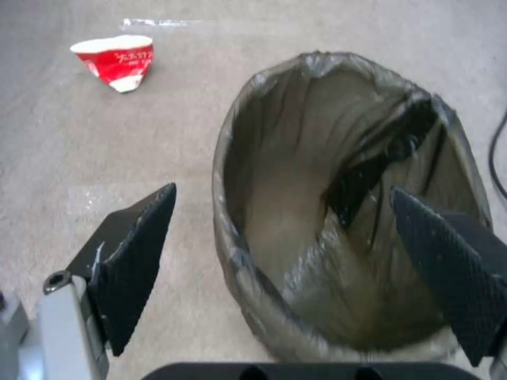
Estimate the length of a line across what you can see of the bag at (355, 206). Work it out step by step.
Real size ≈ 24.5 cm
Edge pixels: (213, 206), (489, 206)
Apparent size = 489 − 213 = 276 px
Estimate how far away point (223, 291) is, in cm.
42.2
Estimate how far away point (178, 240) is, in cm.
45.5
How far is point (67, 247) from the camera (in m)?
0.436
